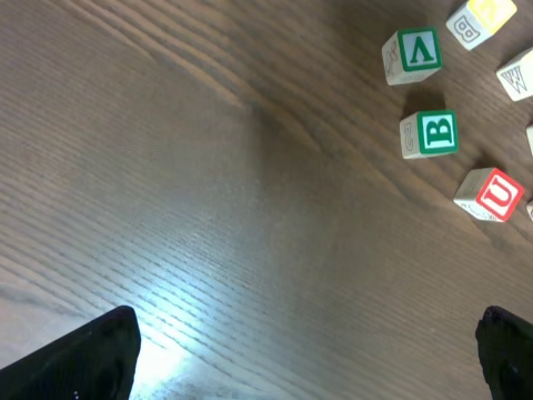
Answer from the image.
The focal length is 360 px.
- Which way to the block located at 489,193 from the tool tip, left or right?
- Right
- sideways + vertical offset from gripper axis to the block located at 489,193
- Right: 13.4 centimeters, down: 3.8 centimeters
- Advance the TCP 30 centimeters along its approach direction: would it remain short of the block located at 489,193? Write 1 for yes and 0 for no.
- 0
